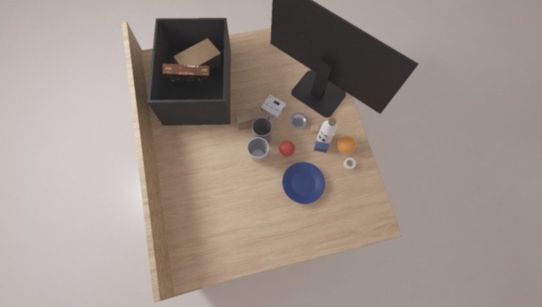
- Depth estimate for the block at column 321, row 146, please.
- 1.45 metres
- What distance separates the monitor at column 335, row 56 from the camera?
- 1.28 metres
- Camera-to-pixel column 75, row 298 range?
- 1.86 metres
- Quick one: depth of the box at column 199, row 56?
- 1.47 metres
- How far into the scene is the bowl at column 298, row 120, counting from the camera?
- 1.53 metres
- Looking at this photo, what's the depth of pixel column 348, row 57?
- 1.24 metres
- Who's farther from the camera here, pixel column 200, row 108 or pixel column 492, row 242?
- Pixel column 492, row 242
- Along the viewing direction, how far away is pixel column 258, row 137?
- 1.40 metres
